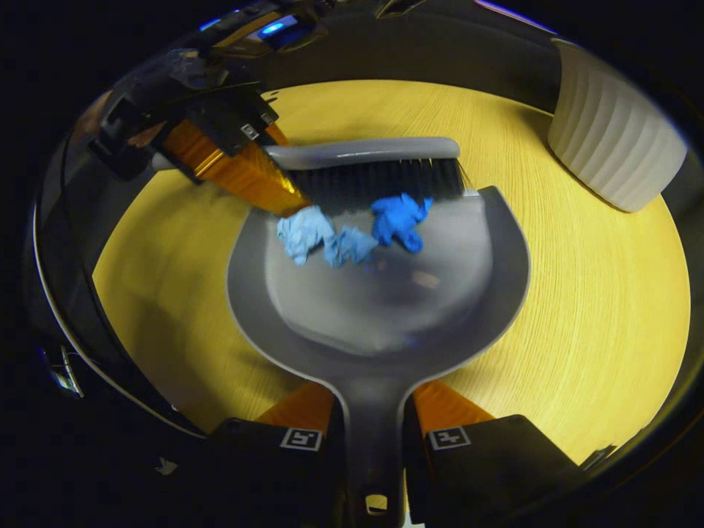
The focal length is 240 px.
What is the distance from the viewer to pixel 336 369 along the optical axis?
0.126m

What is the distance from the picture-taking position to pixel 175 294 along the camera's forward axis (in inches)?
8.06

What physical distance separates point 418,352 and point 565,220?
0.684ft

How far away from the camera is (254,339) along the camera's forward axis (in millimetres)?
124

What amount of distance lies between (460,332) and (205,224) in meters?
0.288

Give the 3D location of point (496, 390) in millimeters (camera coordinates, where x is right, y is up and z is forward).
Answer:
(97, -98, 116)

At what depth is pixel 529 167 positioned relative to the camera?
0.644 feet

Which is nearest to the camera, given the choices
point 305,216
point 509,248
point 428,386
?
point 428,386

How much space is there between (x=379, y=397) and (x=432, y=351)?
50 mm

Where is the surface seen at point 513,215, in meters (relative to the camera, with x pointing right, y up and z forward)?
(0.115, 0.040, 0.137)

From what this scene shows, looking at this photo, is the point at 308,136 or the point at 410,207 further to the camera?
the point at 308,136

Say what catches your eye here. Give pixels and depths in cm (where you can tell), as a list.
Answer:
- crumpled blue paper scraps (350, 230): 18.0 cm
- worktop (595, 308)
- dustpan (381, 294): 16.2 cm
- broom (367, 172): 16.4 cm
- white ribbed bin (613, 149)

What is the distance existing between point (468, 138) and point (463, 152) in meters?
0.041

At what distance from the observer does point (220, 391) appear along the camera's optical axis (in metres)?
0.152

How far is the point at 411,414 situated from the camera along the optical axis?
0.083m

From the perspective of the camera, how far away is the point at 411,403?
92 mm

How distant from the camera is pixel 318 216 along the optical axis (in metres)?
0.179

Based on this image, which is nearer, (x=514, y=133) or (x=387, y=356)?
(x=387, y=356)
